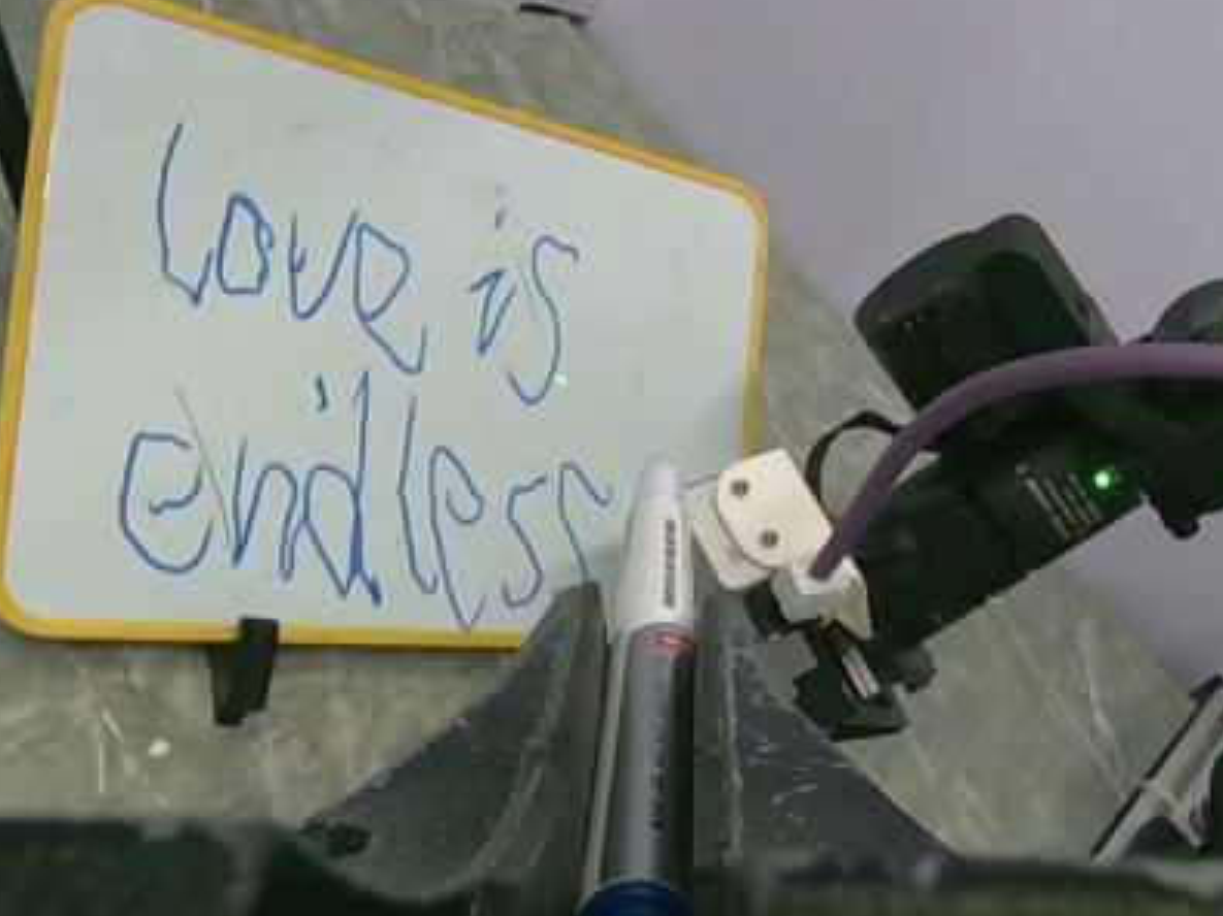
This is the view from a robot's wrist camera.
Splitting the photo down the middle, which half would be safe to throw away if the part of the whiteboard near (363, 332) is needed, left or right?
Right
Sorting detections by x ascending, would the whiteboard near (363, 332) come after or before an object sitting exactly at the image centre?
Before
